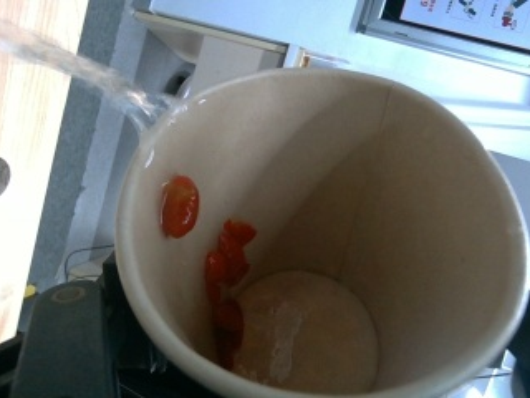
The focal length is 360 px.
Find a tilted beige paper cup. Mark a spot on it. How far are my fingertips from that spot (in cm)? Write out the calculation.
Where the fingertips would meet: pixel (294, 219), depth: about 11.2 cm
Tilted beige paper cup: pixel (320, 232), depth: about 16.2 cm
Ahead = object depth - fingertip depth = 16.2 - 11.2 = 5.0 cm
Right of the fingertips: about 1.6 cm
Down from the fingertips: about 0.9 cm
Straight-line distance = sqrt(ahead^2 + right^2 + down^2) = sqrt(5.0^2 + 1.6^2 + 0.9^2) = 5.3 cm
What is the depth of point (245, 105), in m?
0.10
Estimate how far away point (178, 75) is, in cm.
201.1
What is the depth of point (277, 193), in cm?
14.3
